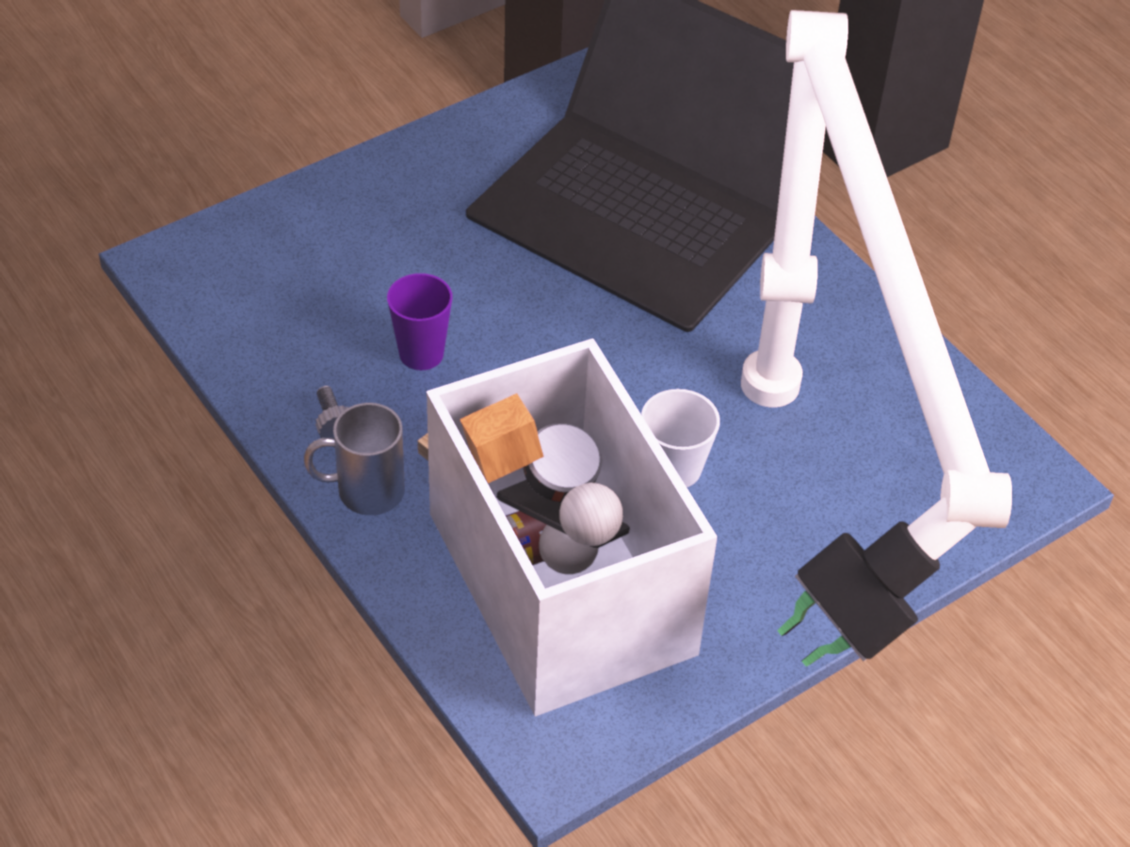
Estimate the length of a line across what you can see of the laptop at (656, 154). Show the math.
Actual size ≈ 40.5 cm
Edges: (590, 281), (729, 14)
Apparent size = √((729 − 590)² + (281 − 14)²) = 301 px
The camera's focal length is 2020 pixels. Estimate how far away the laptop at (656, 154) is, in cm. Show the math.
Depth = focal length × actual size ÷ apparent size = 2020 × 40.5 ÷ 301 = 271.8 cm
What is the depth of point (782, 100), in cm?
264.9
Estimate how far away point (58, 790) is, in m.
2.949
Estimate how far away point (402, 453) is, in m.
2.327
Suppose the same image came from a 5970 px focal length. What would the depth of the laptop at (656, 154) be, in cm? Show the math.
Depth = focal length × actual size ÷ apparent size = 5970 × 40.5 ÷ 301 = 803.3 cm
